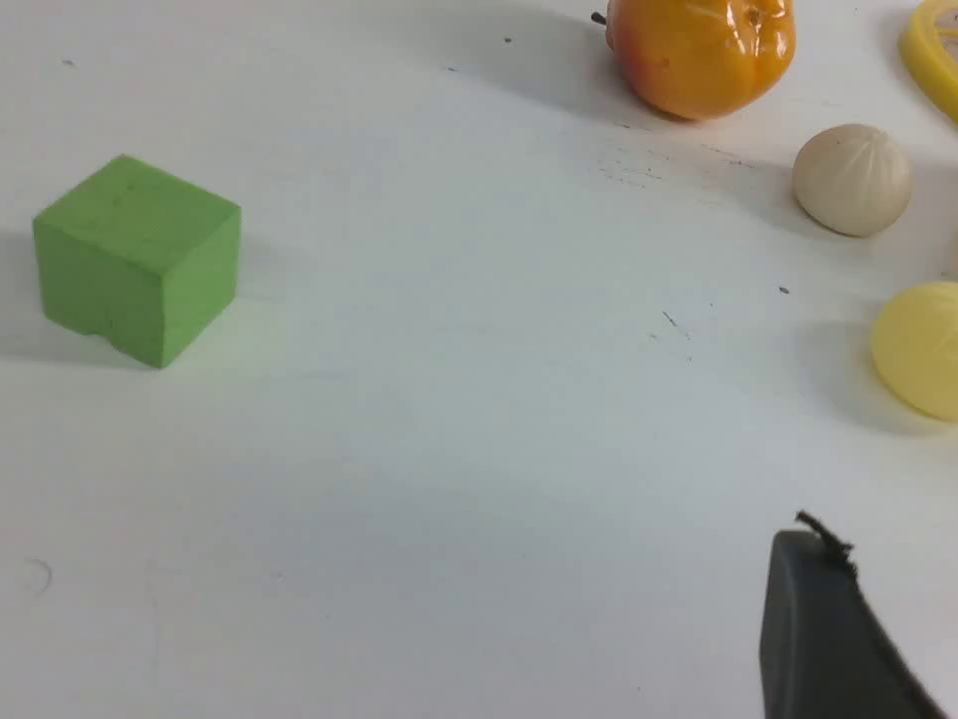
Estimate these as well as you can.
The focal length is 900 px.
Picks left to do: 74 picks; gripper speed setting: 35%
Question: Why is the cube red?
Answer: It isn't red; it's green.

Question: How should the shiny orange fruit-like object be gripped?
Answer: Grip it gently around its rounded sides, since its glossy surface may slip.

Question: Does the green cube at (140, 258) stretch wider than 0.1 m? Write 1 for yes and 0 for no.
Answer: 0

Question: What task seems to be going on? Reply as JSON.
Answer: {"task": "picking up or sorting objects on a tabletop"}

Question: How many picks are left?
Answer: There are 74 picks left to do.

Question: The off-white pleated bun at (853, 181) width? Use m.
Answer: Roughly 0.05 m

